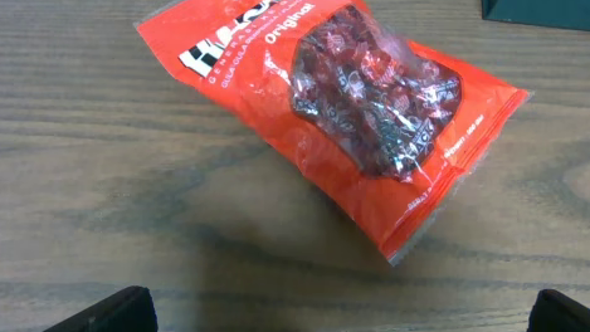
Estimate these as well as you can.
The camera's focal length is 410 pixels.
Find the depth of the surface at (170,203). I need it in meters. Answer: The surface at (170,203) sits about 0.204 m away.
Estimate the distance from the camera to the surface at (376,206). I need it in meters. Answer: Maybe 0.174 m.
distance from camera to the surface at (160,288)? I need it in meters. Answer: Estimated at 0.191 m.
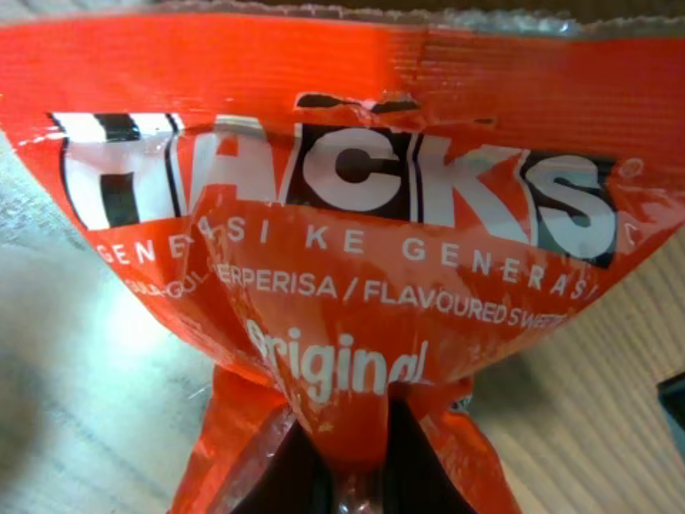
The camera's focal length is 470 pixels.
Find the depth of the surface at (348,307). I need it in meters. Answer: The surface at (348,307) sits about 0.071 m away.
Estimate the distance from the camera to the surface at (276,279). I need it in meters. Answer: Maybe 0.071 m.
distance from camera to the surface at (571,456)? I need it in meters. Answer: Estimated at 0.164 m.
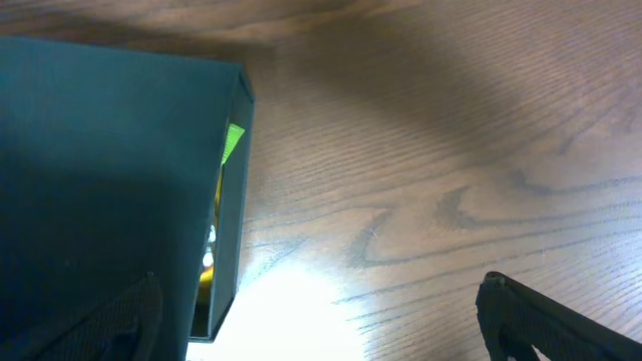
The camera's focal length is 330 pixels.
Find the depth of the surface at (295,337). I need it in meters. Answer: The surface at (295,337) sits about 0.290 m away.
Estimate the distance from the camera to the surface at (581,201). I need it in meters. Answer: Maybe 0.318 m.
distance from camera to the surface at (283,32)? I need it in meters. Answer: Estimated at 0.298 m.
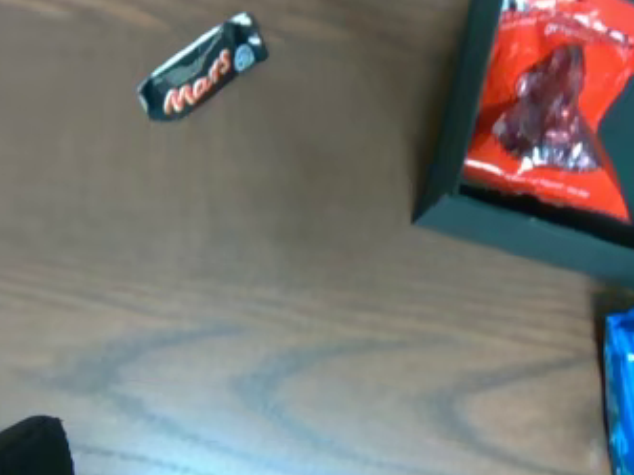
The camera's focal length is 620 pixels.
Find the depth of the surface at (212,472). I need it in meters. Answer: The surface at (212,472) sits about 0.354 m away.
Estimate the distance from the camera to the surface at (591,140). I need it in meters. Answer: Maybe 0.349 m.
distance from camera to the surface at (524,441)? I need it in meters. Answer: Estimated at 0.366 m.
